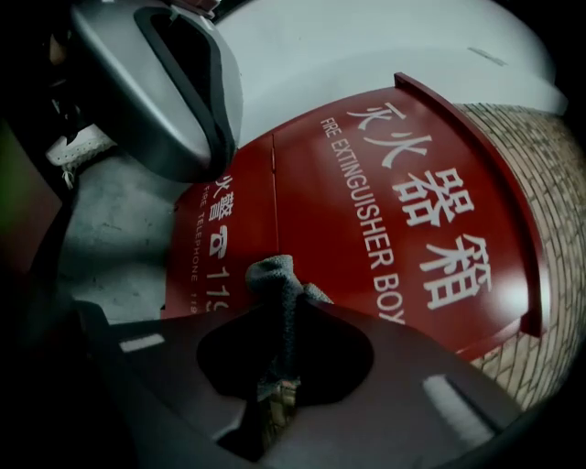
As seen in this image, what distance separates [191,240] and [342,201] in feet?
0.832

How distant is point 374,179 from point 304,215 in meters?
0.070

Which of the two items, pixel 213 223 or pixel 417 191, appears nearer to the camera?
pixel 417 191

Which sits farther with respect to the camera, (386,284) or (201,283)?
(201,283)

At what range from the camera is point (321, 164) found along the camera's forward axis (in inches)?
5.29

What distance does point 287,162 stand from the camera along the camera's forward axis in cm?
15.9

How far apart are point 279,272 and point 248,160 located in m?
0.184

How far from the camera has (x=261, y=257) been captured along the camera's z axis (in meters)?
0.138

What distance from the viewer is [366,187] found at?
106 mm

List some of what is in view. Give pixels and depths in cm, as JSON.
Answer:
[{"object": "red fire extinguisher box", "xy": [366, 219], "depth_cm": 10.0}, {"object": "grey cloth", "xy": [274, 274], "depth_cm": 10.5}]

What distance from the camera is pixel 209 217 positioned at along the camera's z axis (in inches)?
8.25

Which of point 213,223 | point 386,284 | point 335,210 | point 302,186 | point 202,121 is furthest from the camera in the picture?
point 213,223

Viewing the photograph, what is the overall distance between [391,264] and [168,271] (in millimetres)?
396

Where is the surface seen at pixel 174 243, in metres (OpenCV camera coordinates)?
(-0.268, 0.030, 0.262)

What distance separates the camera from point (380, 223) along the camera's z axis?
0.309 ft

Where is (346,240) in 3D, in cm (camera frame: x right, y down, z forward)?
(4.3, 0.8, 10.4)

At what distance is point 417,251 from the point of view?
7.7 cm

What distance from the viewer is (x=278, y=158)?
170 millimetres
